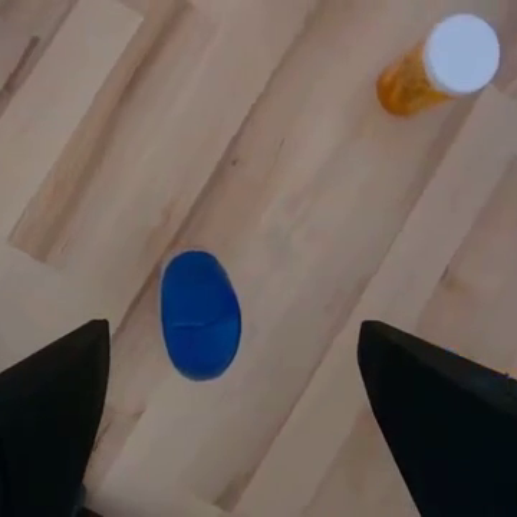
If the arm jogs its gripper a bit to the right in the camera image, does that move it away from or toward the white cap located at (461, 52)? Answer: toward
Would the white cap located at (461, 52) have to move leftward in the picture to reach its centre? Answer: yes
